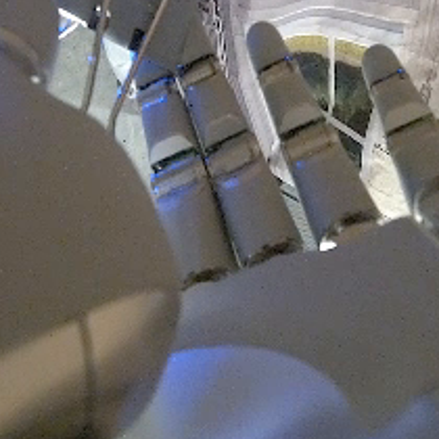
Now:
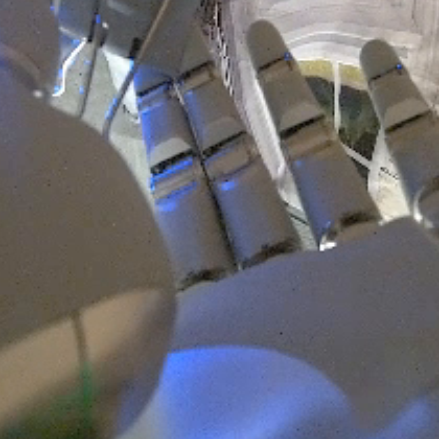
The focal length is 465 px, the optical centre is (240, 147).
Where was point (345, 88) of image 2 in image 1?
[341, 65]
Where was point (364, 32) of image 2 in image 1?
[361, 7]
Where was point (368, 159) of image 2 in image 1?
[362, 136]
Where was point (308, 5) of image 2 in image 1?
out of view
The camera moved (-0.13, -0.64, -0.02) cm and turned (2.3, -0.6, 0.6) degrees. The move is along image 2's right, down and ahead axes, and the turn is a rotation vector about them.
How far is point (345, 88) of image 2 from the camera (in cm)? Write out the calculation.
Same point in image 1: (341, 65)
Lens distortion: small, but non-square pixels can throw off triangulation
Depth ≈ 68.5 cm
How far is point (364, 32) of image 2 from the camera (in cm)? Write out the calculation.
Same point in image 1: (361, 7)
Lens distortion: small, but non-square pixels can throw off triangulation
Depth ≈ 61.8 cm
